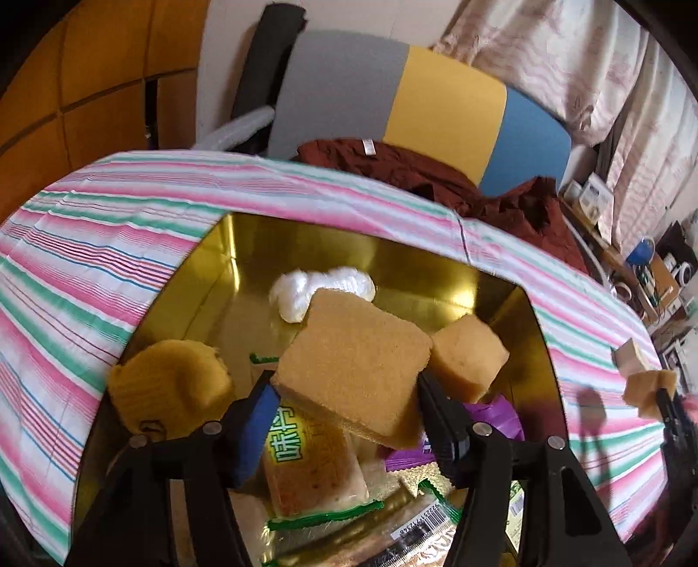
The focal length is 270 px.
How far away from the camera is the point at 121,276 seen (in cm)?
19.0

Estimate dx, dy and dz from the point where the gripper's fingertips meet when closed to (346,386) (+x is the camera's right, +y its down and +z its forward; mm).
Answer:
(0, -4, -30)

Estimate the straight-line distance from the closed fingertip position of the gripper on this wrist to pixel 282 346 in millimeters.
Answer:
74

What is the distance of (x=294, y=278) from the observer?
0.182m

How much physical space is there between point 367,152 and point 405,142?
0.152 meters

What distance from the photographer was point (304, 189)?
0.332m

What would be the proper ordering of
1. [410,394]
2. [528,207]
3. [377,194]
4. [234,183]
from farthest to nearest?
[528,207]
[377,194]
[234,183]
[410,394]

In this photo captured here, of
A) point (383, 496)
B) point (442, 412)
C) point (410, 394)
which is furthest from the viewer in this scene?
point (383, 496)

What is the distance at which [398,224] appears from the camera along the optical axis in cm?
32.2

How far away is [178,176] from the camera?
310 mm

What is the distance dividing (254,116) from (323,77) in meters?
0.267

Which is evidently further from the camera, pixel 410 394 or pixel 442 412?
pixel 410 394

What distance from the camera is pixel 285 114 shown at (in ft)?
2.337

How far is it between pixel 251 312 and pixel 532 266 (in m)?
0.423

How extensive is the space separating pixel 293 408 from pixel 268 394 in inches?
1.80

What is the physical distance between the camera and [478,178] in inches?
31.38

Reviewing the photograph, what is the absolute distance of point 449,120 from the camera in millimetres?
684

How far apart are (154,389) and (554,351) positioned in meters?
0.373

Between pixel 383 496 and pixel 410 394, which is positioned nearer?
pixel 410 394

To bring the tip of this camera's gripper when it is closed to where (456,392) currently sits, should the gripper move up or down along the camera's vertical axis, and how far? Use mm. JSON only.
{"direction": "down", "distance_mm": 25}

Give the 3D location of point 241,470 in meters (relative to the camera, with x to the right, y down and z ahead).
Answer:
(-0.031, 0.049, 0.064)

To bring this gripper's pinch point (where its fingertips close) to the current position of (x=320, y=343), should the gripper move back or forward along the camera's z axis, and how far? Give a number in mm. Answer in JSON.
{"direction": "back", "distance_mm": 22}

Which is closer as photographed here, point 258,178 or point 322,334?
point 322,334

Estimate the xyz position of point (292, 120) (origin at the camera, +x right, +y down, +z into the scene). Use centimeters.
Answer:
(-17.8, -61.5, 72.4)

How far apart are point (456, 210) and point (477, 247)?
1.638 ft

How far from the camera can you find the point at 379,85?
0.639 meters

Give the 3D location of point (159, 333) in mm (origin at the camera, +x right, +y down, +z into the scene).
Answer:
(-117, 18, 136)
